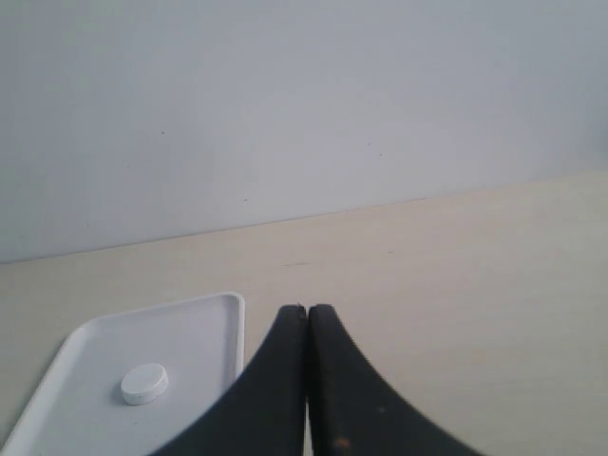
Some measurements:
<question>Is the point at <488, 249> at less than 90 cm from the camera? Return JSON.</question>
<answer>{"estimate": true}</answer>
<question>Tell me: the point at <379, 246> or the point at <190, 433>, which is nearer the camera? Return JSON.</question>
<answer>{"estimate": "point at <190, 433>"}</answer>
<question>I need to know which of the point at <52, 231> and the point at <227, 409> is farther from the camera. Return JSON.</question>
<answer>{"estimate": "point at <52, 231>"}</answer>
